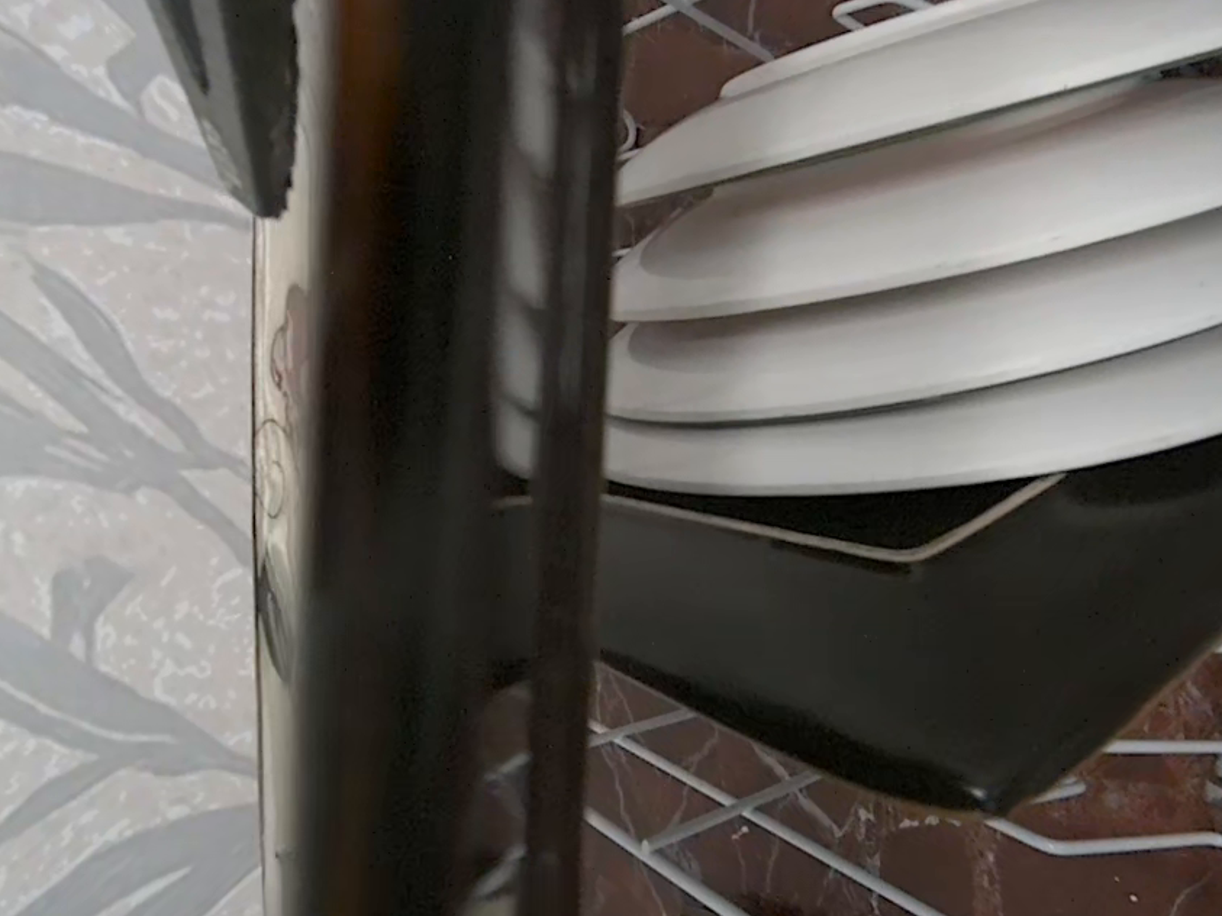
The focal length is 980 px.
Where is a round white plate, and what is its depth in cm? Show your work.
Position in the image: (1021, 187)
Opposite edges: (972, 125), (1006, 263)
Apparent size = √((1006 − 972)² + (263 − 125)²) = 142 px
Actual size ≈ 2.9 cm
Depth = focal length × actual size / apparent size = 980 × 2.9 / 142 = 20.0 cm
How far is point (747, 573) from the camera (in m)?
0.198
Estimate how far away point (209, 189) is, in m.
0.523
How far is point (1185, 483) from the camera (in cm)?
19.0
